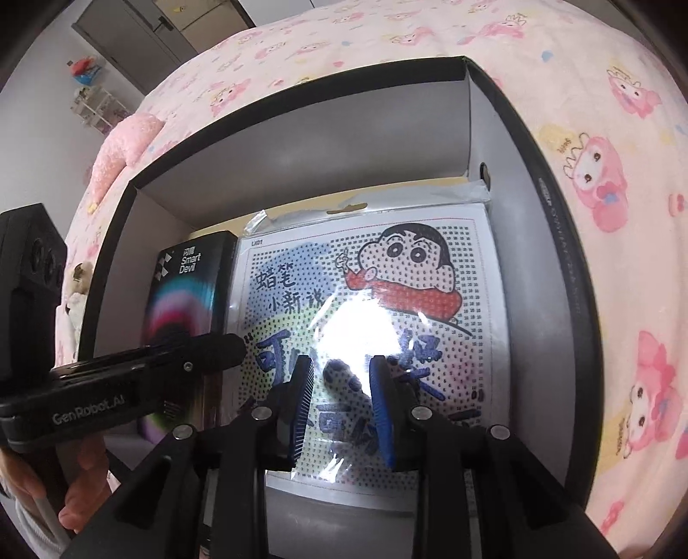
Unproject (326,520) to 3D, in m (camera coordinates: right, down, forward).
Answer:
(-0.007, 0.121, 0.105)

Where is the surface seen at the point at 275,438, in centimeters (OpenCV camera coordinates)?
(-2.0, 4.5, 7.3)

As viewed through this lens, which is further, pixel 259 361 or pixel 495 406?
pixel 259 361

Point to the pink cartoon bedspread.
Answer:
(602, 171)

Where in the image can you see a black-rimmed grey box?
[486,125]

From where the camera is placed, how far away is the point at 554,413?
60mm

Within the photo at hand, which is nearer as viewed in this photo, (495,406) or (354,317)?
(495,406)

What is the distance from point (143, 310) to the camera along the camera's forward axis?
197mm

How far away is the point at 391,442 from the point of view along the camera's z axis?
0.071 metres

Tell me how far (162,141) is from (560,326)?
0.611 meters

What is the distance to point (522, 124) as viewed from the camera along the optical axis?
0.065 meters

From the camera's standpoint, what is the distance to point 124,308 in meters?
0.176

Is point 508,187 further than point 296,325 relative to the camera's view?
No

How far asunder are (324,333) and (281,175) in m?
0.127

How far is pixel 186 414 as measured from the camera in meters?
0.149

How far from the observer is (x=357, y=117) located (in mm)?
136

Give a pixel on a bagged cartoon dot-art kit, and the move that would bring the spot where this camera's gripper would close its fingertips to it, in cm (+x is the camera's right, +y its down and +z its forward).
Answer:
[366, 310], offset (1.2, -2.9, 0.3)

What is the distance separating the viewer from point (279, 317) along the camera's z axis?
15.1 centimetres

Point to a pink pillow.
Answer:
[125,142]

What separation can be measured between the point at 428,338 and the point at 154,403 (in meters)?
0.133

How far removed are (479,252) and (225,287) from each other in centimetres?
16.2
